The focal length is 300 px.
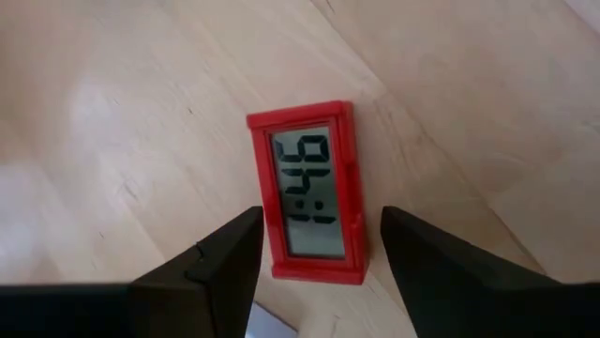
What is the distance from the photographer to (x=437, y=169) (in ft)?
0.31

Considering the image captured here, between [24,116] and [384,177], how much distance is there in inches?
8.23

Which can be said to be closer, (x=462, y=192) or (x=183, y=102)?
(x=462, y=192)

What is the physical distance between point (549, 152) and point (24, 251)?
0.29 m

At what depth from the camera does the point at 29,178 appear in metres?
0.19

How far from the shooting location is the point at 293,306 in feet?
0.42

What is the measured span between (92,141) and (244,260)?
0.422ft

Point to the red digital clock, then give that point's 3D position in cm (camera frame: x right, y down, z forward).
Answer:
[309,192], at (0.4, 0.9, 10.5)

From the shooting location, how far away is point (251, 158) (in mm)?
121

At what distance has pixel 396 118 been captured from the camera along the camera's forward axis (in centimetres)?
9.7

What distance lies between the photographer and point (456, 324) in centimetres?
6.6

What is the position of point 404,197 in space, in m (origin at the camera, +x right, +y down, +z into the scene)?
(0.035, 0.010, 0.101)

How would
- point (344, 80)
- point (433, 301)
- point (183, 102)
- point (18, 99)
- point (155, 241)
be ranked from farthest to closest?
point (18, 99), point (155, 241), point (183, 102), point (344, 80), point (433, 301)

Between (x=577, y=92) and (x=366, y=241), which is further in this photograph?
(x=366, y=241)

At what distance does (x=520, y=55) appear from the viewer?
0.08 metres

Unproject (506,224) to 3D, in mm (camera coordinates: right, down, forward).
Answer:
(62, 17, 90)

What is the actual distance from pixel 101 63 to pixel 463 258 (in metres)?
0.17

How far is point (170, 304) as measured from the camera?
43 mm
